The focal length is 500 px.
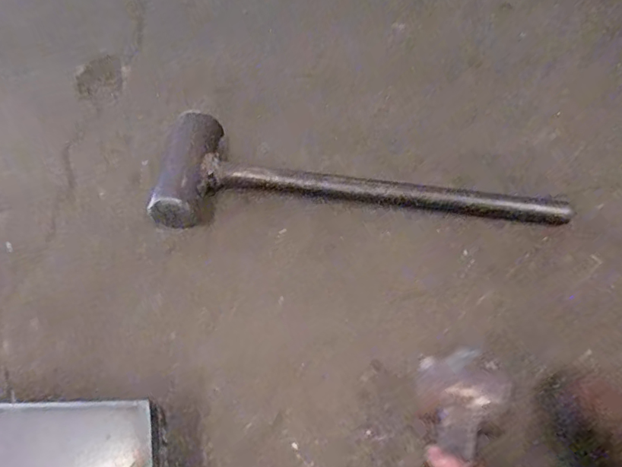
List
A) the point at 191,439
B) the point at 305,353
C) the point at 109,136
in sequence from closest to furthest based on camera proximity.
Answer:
the point at 191,439, the point at 305,353, the point at 109,136

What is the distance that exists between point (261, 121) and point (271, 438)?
474 mm

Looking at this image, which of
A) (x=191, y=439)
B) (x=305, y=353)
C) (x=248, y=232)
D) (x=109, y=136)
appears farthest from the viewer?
(x=109, y=136)

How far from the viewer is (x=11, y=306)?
63.6cm

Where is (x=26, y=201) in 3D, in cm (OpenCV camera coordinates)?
(-41.3, -4.6, 72.2)

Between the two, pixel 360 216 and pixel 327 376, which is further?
pixel 360 216

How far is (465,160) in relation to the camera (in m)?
0.690

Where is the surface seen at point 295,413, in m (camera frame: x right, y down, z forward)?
(-0.018, 0.203, 0.563)

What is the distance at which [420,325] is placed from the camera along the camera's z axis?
0.623 meters

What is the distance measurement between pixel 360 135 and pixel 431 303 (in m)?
0.279

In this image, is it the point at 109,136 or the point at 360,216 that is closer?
the point at 360,216

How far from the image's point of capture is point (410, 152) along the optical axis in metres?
0.738

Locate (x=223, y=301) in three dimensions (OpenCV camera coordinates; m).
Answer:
(-0.112, 0.087, 0.635)

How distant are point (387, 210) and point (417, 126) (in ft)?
0.450

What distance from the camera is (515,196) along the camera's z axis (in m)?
0.661

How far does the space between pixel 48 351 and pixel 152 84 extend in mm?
452

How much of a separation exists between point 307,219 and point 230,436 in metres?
0.283

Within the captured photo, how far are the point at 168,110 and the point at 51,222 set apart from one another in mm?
252

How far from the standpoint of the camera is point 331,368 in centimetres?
59.1

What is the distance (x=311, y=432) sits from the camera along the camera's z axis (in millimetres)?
553

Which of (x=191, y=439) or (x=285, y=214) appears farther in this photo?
(x=285, y=214)

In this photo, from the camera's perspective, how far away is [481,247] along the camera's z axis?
0.666 metres

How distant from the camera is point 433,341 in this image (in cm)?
60.9
